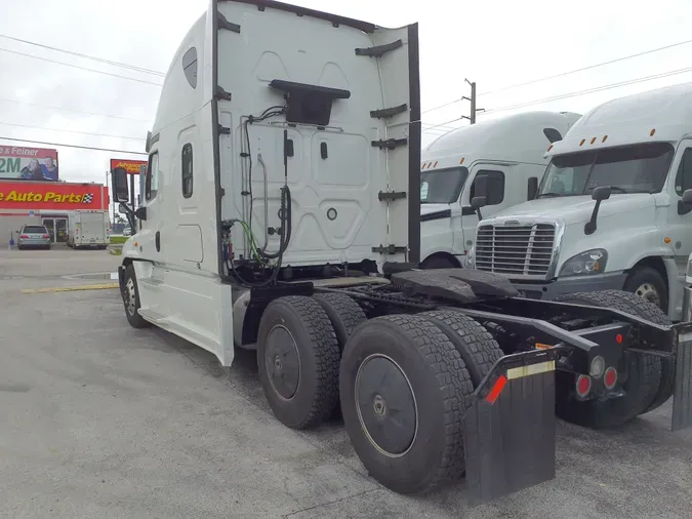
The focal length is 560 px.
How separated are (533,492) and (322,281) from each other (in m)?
2.95

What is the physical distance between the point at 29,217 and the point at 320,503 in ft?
167

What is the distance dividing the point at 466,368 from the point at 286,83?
3.64 meters

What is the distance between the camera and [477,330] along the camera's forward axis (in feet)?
10.9

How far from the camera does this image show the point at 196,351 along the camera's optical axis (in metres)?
7.18

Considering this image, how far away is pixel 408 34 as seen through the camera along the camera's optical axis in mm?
5883

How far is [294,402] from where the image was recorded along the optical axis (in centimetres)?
434

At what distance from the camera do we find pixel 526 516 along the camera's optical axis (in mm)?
3084

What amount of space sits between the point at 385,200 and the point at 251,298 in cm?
206

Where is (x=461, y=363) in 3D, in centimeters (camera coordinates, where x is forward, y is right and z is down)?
(308, 64, 57)

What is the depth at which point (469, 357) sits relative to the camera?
3143 mm

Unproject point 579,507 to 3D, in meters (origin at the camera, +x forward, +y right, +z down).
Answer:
(3.18, 1.33, 1.41)

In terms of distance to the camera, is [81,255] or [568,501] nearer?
[568,501]

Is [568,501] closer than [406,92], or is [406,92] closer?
[568,501]

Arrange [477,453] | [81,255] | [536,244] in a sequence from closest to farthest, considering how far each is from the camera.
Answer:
1. [477,453]
2. [536,244]
3. [81,255]

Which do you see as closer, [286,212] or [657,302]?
[286,212]

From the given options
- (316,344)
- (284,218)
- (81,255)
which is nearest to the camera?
(316,344)

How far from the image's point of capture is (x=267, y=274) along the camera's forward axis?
5.79 meters

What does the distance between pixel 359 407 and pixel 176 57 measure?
4.44 metres

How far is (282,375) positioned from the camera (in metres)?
4.52

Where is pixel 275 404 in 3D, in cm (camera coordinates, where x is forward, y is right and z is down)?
(463, -59, 120)

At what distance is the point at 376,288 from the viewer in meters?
5.07

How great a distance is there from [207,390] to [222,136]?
249cm
